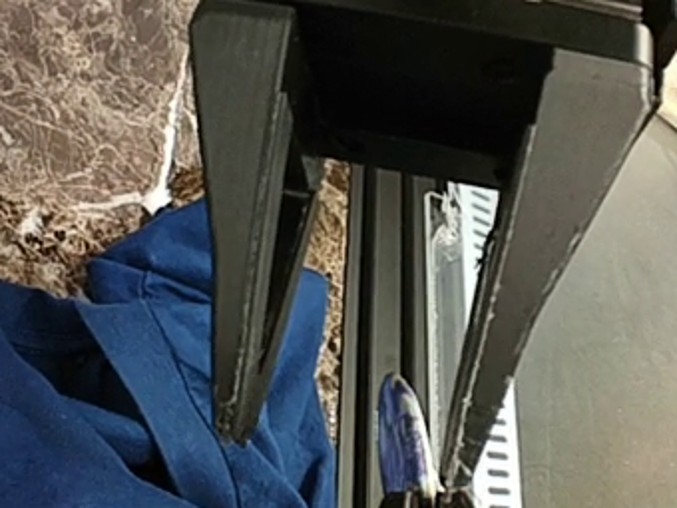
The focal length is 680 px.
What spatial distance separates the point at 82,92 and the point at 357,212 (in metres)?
0.171

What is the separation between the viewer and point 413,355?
0.382 m

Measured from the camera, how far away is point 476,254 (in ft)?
1.468

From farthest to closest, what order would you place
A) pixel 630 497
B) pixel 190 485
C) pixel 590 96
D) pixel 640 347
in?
1. pixel 640 347
2. pixel 630 497
3. pixel 190 485
4. pixel 590 96

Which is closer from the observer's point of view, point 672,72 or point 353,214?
point 353,214

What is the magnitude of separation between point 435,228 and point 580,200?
1.071 feet

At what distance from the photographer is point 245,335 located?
0.387 ft

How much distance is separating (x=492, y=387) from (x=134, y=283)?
19.6 cm

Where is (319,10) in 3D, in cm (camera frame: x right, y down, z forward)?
(-0.4, -4.3, 11.8)

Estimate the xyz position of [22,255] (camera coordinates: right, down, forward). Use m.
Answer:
(-0.138, 0.004, 0.278)

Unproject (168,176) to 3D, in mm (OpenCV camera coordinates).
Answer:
(-86, -38, 338)

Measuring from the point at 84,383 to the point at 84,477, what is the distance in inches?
2.77

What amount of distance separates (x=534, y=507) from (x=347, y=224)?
0.671 feet

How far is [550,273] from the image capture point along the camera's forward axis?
0.362 ft

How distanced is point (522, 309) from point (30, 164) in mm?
257

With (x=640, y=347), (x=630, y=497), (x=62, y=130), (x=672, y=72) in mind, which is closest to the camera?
(x=62, y=130)

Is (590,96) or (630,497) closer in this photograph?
(590,96)

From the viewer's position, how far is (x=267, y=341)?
0.134 m

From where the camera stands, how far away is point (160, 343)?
240 millimetres

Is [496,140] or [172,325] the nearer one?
[496,140]

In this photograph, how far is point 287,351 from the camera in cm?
29.2

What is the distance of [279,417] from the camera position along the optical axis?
282mm

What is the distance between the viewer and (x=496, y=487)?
0.373m
